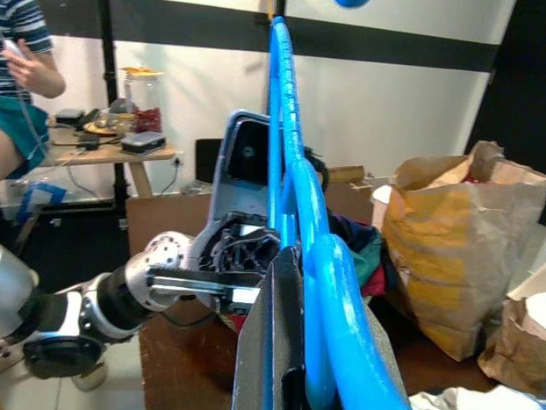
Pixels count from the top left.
<question>If you measured from the camera, would the spot at pixel [36, 39] or the brown paper bag at [448, 249] be closer?</question>
<answer>The brown paper bag at [448, 249]</answer>
<question>Camera-to-spot at pixel [466, 347] range? I need it in millimetres.</question>
<answer>508mm</answer>
<question>What depth does the camera see the spot at pixel [415, 342] at? I need it in millimetres.</question>
<answer>544mm</answer>
<question>How far apart are the brown paper bag at [448, 249] and the spot at pixel [36, 39] in real space, point to point? I need it in millimetres.</question>
<answer>1284mm</answer>
<question>From where the camera stands, is the spot at pixel [107, 298] or the spot at pixel [517, 173] closer?</question>
<answer>The spot at pixel [107, 298]</answer>
<question>Give the depth of the spot at pixel [251, 133] relative to the camera. I need it in millimetres.</question>
<answer>228mm</answer>
<question>What's the distance to the spot at pixel [398, 264] from the camera position? I need it in millimetres.</question>
<answer>539mm</answer>
